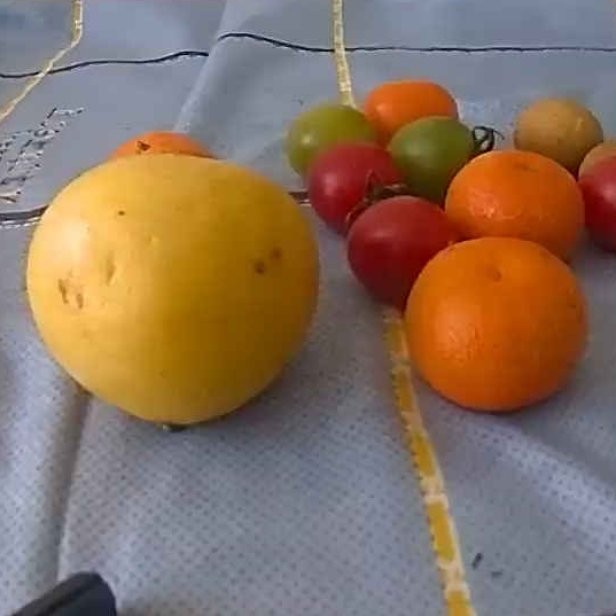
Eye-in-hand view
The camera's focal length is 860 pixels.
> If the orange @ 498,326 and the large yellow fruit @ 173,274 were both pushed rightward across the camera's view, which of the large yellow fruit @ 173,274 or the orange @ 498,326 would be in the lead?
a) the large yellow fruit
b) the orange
b
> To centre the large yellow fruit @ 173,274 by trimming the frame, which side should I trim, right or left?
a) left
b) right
b
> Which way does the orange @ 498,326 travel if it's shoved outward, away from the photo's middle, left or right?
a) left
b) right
b
